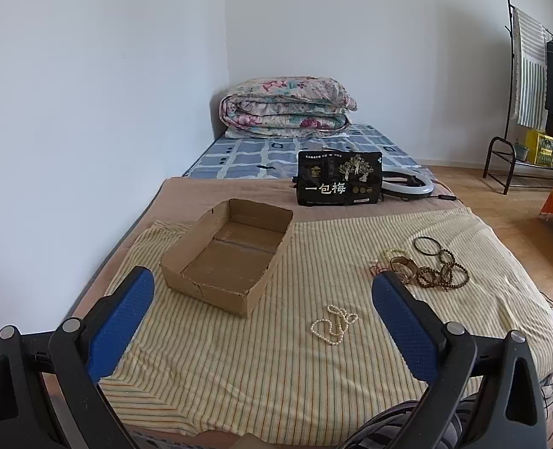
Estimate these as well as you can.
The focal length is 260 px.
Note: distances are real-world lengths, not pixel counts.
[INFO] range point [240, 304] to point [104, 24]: 0.65 meters.
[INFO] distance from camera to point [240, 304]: 0.38 meters.
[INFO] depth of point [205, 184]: 0.82 meters.
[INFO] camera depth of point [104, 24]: 0.36 meters.
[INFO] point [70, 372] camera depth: 0.05 meters.
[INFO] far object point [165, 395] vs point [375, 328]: Point [375, 328].
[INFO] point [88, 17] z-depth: 0.30 meters.
